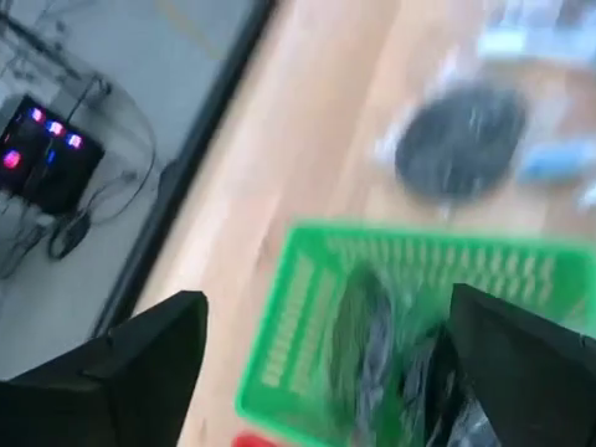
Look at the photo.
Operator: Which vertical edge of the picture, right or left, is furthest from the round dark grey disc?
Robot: Left.
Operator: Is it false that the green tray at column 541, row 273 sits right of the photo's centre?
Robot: No.
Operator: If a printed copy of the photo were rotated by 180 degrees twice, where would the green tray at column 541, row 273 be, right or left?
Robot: Right.
